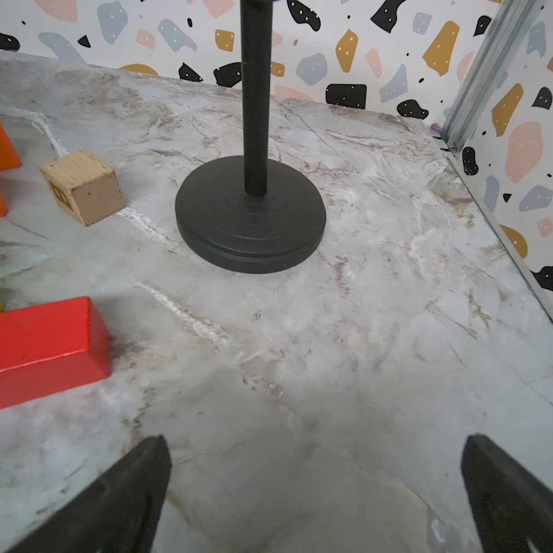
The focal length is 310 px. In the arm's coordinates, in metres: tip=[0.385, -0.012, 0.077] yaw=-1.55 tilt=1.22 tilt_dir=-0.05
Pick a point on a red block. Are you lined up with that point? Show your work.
Red block: pixel (7, 353)
Where the gripper would land, going straight down: (294, 492)
Gap right in the image ≈ -0.123 m
Gap up in the image ≈ 0.035 m
Image right, in the arm's axes = (cos(yaw), sin(yaw)) = (cos(-1.55), sin(-1.55)) = (0.021, -1.000)
Image up, in the arm's axes = (-sin(yaw), cos(yaw)) = (1.000, 0.021)
Move = gap right × image right + gap up × image up = -0.123 × (0.021, -1.000) + 0.035 × (1.000, 0.021) = (0.032, 0.124) m
Target = tip + move = (0.385, -0.012) + (0.032, 0.124) = (0.417, 0.112) m
Distance to move = √(0.032² + 0.124²) = 0.128 m
Lined up (within 0.02 m)? 0.128 ≥ 0.02, so no
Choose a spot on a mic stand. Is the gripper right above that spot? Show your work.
Mic stand: pixel (251, 215)
Where the gripper would land, going straight down: (294, 492)
Gap right in the image ≈ -0.042 m
Gap up in the image ≈ 0.145 m
Image right, in the arm's axes = (cos(yaw), sin(yaw)) = (cos(-1.55), sin(-1.55)) = (0.021, -1.000)
Image up, in the arm's axes = (-sin(yaw), cos(yaw)) = (1.000, 0.021)
Move = gap right × image right + gap up × image up = -0.042 × (0.021, -1.000) + 0.145 × (1.000, 0.021) = (0.144, 0.045) m
Target = tip + move = (0.385, -0.012) + (0.144, 0.045) = (0.529, 0.033) m
Distance to move = √(0.144² + 0.045²) = 0.151 m
Lined up (within 0.02 m)? 0.151 ≥ 0.02, so no
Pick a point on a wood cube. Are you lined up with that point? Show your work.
Wood cube: pixel (83, 187)
Where the gripper would land, going straight down: (294, 492)
Gap right in the image ≈ -0.144 m
Gap up in the image ≈ 0.137 m
Image right, in the arm's axes = (cos(yaw), sin(yaw)) = (cos(-1.55), sin(-1.55)) = (0.021, -1.000)
Image up, in the arm's axes = (-sin(yaw), cos(yaw)) = (1.000, 0.021)
Move = gap right × image right + gap up × image up = -0.144 × (0.021, -1.000) + 0.137 × (1.000, 0.021) = (0.134, 0.147) m
Target = tip + move = (0.385, -0.012) + (0.134, 0.147) = (0.519, 0.135) m
Distance to move = √(0.134² + 0.147²) = 0.199 m
Lined up (within 0.02 m)? 0.199 ≥ 0.02, so no
